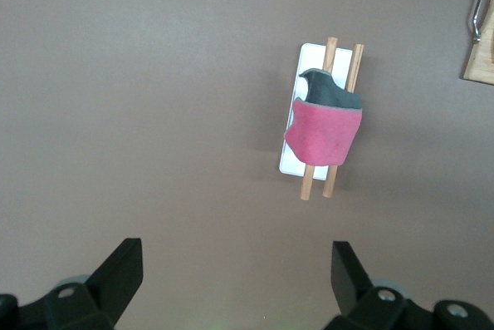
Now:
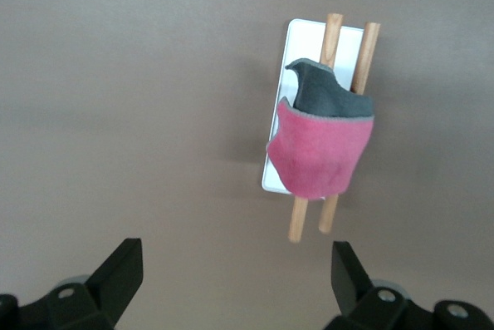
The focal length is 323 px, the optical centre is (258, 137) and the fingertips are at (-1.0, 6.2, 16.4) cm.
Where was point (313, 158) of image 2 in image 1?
[318, 135]
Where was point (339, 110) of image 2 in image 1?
[336, 102]
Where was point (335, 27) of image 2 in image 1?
[332, 45]
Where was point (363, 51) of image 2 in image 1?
[352, 64]
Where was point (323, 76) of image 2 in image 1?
[325, 77]
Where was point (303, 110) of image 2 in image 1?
[311, 102]
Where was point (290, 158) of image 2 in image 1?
[301, 136]
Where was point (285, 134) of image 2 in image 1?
[298, 120]
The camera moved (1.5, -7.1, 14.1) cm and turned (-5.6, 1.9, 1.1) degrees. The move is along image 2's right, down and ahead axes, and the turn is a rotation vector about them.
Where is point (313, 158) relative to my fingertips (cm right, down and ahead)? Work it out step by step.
In image 1: (318, 135)
Lens distortion: small
Without the rotation = (318, 135) rotated by (5.6, -1.9, -1.1) degrees = (307, 102)
Disparity in y = 102 - 158 = -56 px
Pixels from centre = 102 - 137 = -35 px
Depth = (focal length × move down - pixels from centre × move ahead) / disparity = (323 × (-7.1) - (-35) × 14.1) / (-56) = (-2293.3 - (-493.5)) / (-56) = -1799.8 / (-56) = 32.1 cm
Right of the camera = (x - centre x) × depth / focal length = (313 - 258) × 32.1 / 323 = 5.5 cm
Down from the camera = (y - centre y) × depth / focal length = (158 - 137) × 32.1 / 323 = 2.1 cm
From the fingertips = (right, down, depth) - fingertips = (5.5, 2.1, 32.1) - (-1.0, 6.2, 16.4) = (6.5, -4.1, 15.7) cm
Would the fingertips close on that exact spot? no
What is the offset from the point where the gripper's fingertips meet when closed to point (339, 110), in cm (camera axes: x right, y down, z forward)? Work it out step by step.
In image 1: (336, 102)
Lens distortion: small
Without the rotation = (336, 102) rotated by (5.6, -1.9, -1.1) degrees = (325, 69)
Disparity in y = 69 - 110 = -41 px
Pixels from centre = 69 - 137 = -68 px
Depth = (focal length × move down - pixels from centre × move ahead) / disparity = (323 × (-7.1) - (-68) × 14.1) / (-41) = (-2293.3 - (-958.8)) / (-41) = -1334.5 / (-41) = 32.5 cm
Right of the camera = (x - centre x) × depth / focal length = (339 - 258) × 32.5 / 323 = 8.2 cm
Down from the camera = (y - centre y) × depth / focal length = (110 - 137) × 32.5 / 323 = -2.7 cm
From the fingertips = (right, down, depth) - fingertips = (8.2, -2.7, 32.5) - (-1.0, 6.2, 16.4) = (9.2, -8.9, 16.1) cm
Would the fingertips close on that exact spot? no
